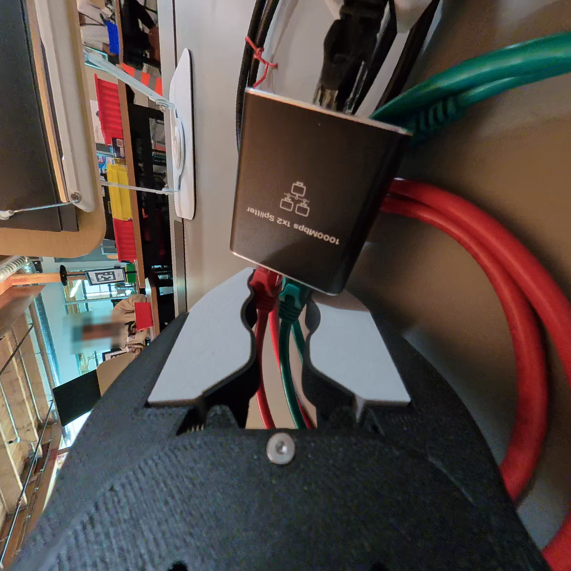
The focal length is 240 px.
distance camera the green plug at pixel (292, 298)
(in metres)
0.109

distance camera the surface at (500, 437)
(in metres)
0.076

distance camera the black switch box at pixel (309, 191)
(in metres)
0.077

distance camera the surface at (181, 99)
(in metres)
0.366

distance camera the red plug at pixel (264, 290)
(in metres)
0.112

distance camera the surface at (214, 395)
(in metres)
0.064

